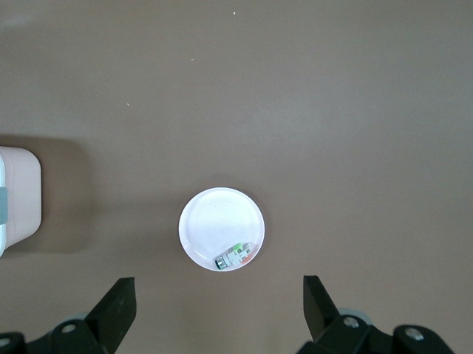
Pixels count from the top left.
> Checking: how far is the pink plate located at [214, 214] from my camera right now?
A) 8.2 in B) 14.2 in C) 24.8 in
C
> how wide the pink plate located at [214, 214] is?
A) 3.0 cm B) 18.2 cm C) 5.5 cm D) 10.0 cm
B
